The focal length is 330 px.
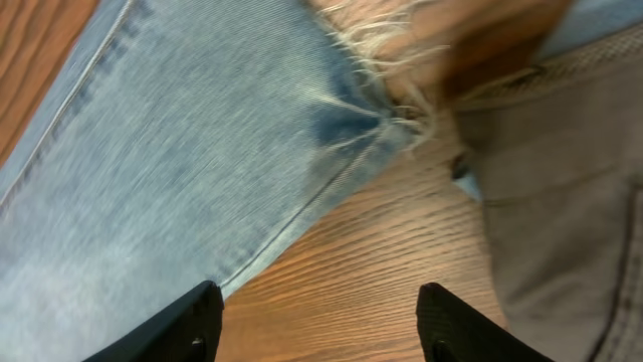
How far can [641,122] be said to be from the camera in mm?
96

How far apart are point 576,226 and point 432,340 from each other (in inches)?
2.82

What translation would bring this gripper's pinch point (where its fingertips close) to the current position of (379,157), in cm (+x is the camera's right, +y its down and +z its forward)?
(2.7, -4.5, 4.8)

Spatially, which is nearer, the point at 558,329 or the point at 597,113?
the point at 597,113

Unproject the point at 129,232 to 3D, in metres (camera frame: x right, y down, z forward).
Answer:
(-0.128, 0.036, 0.218)

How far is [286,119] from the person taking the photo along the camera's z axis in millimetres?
147

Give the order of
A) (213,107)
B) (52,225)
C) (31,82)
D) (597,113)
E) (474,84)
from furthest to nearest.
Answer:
(52,225)
(31,82)
(213,107)
(474,84)
(597,113)

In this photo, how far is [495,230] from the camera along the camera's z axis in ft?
0.399

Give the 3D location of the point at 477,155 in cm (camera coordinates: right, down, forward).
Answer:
(5.5, -0.8, 11.3)

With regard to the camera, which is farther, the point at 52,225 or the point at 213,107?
the point at 52,225

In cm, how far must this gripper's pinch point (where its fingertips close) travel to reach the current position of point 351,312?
11.1

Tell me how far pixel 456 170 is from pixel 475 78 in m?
0.037

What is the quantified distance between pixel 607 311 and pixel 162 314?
149 millimetres

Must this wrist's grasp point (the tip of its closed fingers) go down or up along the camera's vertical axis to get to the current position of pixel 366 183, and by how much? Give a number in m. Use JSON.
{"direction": "up", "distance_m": 0.033}

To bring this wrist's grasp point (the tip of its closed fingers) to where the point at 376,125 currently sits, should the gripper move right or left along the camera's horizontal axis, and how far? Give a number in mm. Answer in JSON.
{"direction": "right", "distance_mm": 24}

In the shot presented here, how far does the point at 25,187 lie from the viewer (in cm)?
22.7

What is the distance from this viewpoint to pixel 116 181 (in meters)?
0.198

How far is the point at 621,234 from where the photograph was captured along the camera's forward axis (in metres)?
0.109

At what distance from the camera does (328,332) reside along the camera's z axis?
210mm

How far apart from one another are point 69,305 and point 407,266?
1.014 ft

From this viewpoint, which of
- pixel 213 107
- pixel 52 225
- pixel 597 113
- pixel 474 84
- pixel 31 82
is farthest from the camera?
pixel 52 225

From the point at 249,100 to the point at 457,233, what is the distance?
11.3 cm

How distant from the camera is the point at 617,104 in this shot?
94 millimetres

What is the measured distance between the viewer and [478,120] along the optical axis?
0.353ft

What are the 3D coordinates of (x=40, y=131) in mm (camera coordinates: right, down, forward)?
(-169, -29, 196)

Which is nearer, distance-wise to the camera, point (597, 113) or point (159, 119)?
point (597, 113)

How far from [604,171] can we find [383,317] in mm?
131
